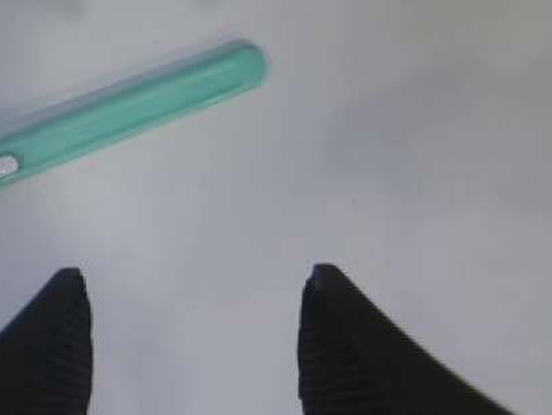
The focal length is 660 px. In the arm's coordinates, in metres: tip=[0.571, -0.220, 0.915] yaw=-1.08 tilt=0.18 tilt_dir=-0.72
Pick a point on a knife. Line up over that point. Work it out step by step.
Knife: pixel (90, 123)
Going straight down, the gripper lands at: (129, 104)
Gap right in the picture ~ -0.013 m
Gap up in the picture ~ -0.005 m
Picture right, in the arm's axes = (cos(yaw), sin(yaw)) = (cos(-1.08), sin(-1.08)) = (0.471, -0.882)
Picture up, in the arm's axes = (-sin(yaw), cos(yaw)) = (0.882, 0.471)
Move = gap right * picture right + gap up * picture up = -0.013 * (0.471, -0.882) + (-0.005) * (0.882, 0.471) = (-0.011, 0.009) m
Goal = tip + move = (0.571, -0.220) + (-0.011, 0.009) = (0.560, -0.211) m
Distance to move = sqrt((-0.011)**2 + 0.009**2) = 0.014 m
Lined up already (within 0.02 m)? 0.014 < 0.02, so yes
